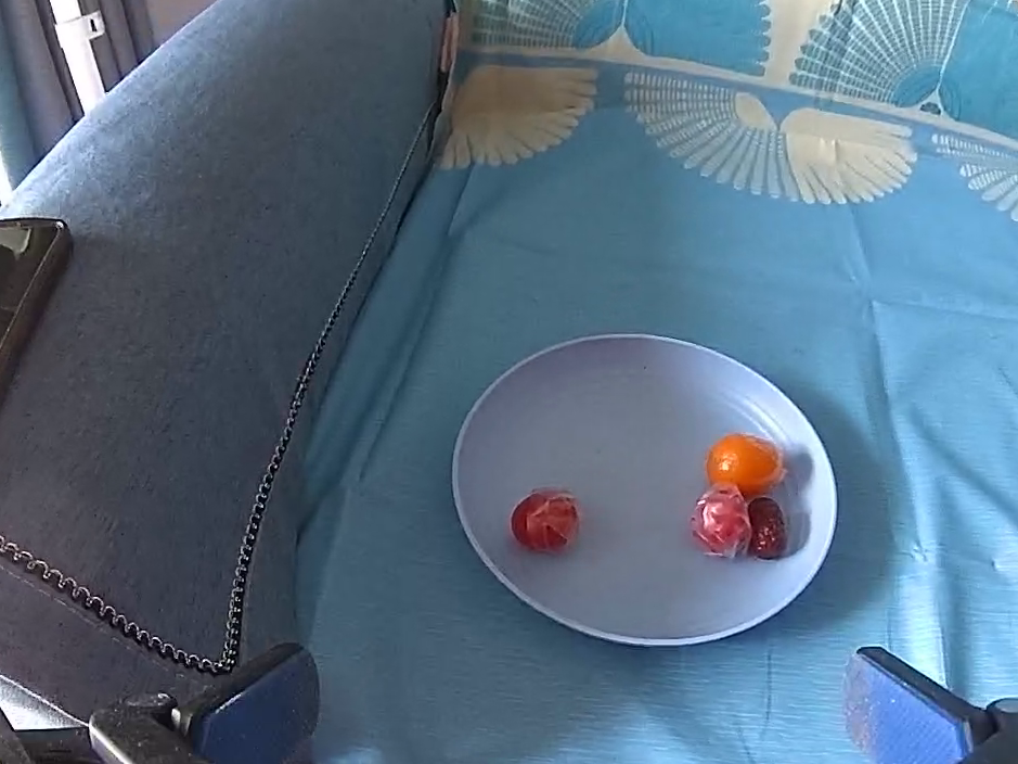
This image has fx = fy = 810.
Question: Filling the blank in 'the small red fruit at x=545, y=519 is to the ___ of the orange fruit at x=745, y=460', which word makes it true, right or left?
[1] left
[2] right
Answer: [1]

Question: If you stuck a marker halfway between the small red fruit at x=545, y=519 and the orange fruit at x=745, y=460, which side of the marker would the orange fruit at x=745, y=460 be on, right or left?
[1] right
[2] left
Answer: [1]

